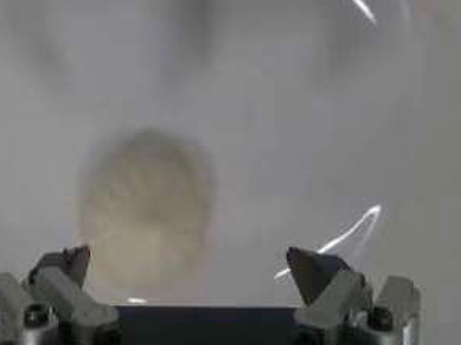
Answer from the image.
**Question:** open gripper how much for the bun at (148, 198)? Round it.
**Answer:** Around 3 in, I'd say.

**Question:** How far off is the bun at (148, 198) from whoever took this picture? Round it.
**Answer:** It's about 13 in away.

